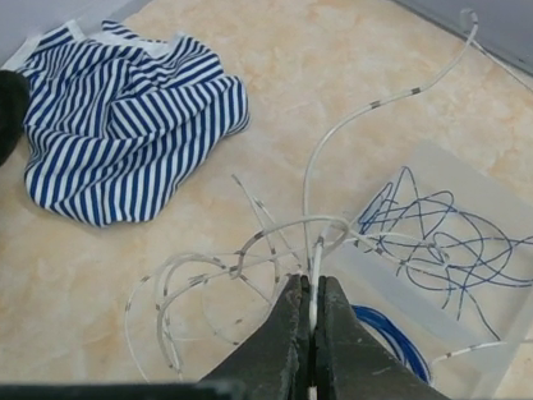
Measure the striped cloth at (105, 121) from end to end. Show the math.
True span ≈ 20.7 cm
Edges: (29, 135), (245, 98)
Apparent span = √((245 - 29)² + (135 - 98)²) = 219 px
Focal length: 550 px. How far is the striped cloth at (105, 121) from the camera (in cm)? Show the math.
Distance = focal length · true span / apparent span = 550 · 20.7 / 219 = 52.0 cm
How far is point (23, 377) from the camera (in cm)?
43.3
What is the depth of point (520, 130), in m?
0.64
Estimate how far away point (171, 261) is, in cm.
49.9
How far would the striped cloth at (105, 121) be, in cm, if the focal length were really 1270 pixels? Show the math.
Distance = focal length · true span / apparent span = 1270 · 20.7 / 219 = 120.0 cm
